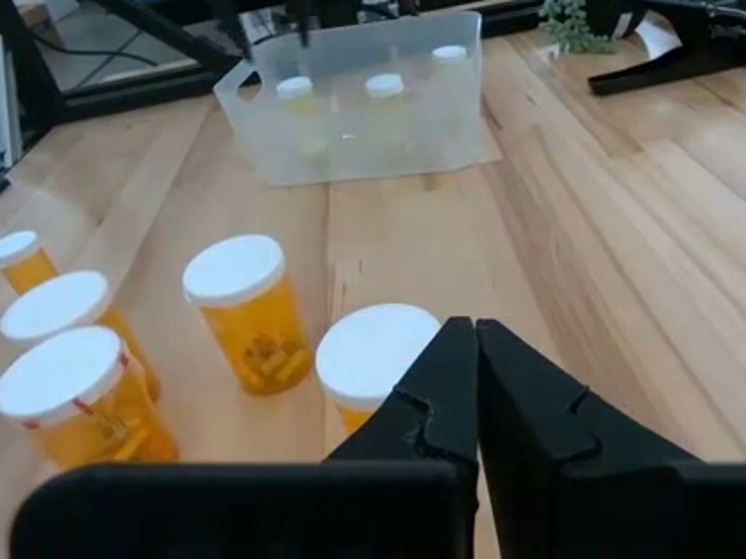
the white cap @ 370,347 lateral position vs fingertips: Left by 2.9 cm.
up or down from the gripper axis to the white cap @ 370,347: Down.
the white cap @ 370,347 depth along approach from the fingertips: 7.8 cm.
